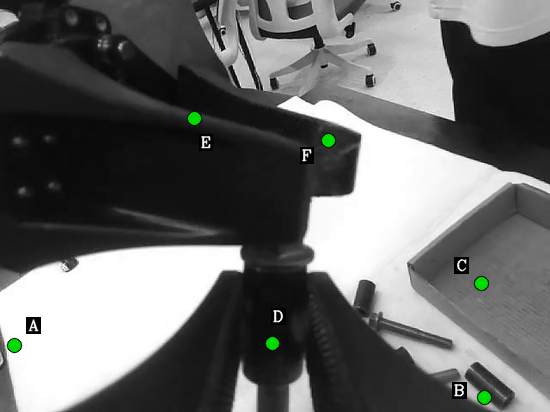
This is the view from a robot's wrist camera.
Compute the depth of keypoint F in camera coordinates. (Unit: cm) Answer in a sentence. Judging by eye, keypoint F is 13.4 cm from the camera.
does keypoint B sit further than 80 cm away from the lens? No.
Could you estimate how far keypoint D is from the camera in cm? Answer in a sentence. In camera coordinates, keypoint D has a depth of 10.5 cm.
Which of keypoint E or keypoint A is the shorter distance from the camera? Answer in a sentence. Between keypoint E and keypoint A, the lens is nearest to keypoint E.
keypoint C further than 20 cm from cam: Yes.
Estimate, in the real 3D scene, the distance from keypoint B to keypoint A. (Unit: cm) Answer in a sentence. From keypoint B to keypoint A it is 54.0 cm.
